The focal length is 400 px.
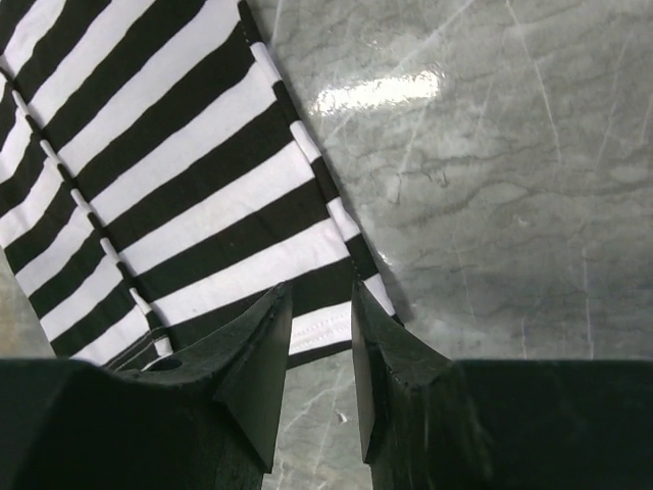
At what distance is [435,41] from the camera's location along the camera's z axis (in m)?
0.148

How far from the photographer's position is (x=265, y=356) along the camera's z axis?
9.6 cm

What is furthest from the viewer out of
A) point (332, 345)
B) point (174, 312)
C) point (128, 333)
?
point (128, 333)

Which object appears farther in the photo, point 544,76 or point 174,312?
point 174,312

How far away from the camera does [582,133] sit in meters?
0.135

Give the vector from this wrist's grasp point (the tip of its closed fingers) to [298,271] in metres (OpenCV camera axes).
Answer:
(-0.013, -0.005, 0.050)

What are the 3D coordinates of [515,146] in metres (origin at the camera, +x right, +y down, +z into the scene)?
(0.066, -0.035, 0.145)

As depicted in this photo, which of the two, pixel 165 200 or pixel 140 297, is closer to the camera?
pixel 165 200

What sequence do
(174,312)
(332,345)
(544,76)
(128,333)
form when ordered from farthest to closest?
(128,333) → (174,312) → (332,345) → (544,76)

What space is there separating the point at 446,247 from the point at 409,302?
3.1cm

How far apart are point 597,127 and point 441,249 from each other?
6.9 centimetres

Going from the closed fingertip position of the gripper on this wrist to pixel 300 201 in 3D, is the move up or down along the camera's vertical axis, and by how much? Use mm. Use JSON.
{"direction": "up", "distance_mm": 38}

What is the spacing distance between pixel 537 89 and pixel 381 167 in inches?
2.50

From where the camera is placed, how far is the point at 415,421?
0.147 ft

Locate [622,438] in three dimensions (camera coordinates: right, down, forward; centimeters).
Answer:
(2.2, 1.5, 3.0)

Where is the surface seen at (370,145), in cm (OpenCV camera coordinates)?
(1.5, -4.1, 16.9)

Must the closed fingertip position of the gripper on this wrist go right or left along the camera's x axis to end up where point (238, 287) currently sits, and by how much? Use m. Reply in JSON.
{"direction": "left", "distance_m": 0.048}

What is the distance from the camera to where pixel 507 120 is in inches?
5.67

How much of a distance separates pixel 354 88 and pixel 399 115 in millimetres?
23

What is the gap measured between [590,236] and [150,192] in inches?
8.58

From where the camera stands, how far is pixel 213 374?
67mm

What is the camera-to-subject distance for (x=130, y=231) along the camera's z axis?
0.814ft

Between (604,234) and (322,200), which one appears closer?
(604,234)

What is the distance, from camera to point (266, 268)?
8.18 inches

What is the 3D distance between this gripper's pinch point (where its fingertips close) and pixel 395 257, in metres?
0.044

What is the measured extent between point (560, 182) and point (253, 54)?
0.452ft

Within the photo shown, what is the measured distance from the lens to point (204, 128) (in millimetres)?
202
